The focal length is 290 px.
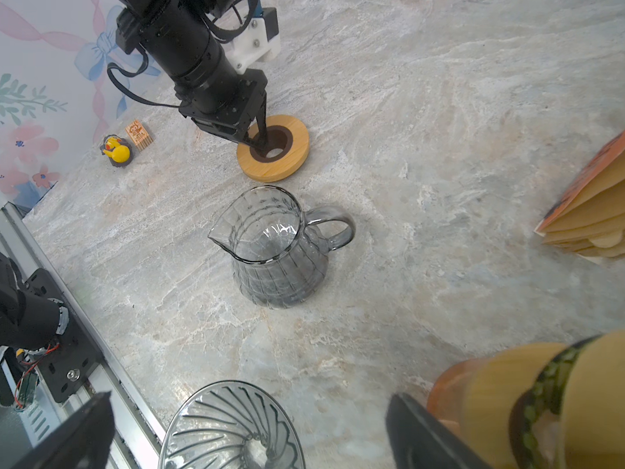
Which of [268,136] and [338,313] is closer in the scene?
[338,313]

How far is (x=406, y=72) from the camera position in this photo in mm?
454

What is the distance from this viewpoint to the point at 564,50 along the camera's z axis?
1.412 feet

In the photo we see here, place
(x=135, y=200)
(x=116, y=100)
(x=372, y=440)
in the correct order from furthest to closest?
(x=116, y=100)
(x=135, y=200)
(x=372, y=440)

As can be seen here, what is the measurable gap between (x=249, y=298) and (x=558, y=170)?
34.6cm

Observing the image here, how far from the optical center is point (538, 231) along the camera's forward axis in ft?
1.089

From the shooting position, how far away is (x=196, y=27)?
0.251 m

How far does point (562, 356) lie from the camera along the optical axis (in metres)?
0.137

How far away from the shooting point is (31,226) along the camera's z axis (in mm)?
426

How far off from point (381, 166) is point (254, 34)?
20.8 centimetres

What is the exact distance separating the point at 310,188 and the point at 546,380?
29.3 centimetres

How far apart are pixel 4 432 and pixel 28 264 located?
0.231 meters

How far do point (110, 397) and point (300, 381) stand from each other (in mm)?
223

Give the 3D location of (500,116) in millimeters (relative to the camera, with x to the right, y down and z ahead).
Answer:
(214, -130, 401)

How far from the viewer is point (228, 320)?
323 mm

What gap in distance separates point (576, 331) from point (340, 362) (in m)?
0.194

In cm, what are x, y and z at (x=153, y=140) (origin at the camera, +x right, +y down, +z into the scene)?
(-28.1, -15.6, 47.3)

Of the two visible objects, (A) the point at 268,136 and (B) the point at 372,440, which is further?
(A) the point at 268,136

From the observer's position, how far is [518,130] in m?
0.388

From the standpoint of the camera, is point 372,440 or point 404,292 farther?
point 404,292

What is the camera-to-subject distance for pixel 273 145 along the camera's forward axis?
0.410 metres

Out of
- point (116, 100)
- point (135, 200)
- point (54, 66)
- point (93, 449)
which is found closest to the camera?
point (93, 449)

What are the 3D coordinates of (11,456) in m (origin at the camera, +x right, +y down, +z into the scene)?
(-0.351, 0.246, 0.271)
